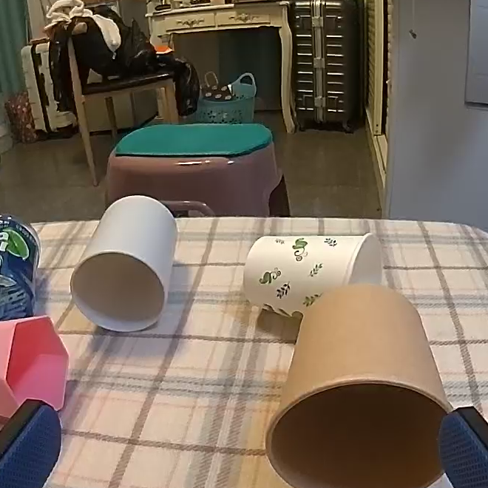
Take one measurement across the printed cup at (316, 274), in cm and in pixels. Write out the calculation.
Actual size ~ 9.8 cm
Edge pixels: (244, 277), (382, 273)
Size in the image = sqrt((382 - 244)**2 + (277 - 273)**2) = 138 px
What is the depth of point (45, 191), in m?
1.923
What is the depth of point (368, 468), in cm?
21.4
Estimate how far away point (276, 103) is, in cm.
242.4
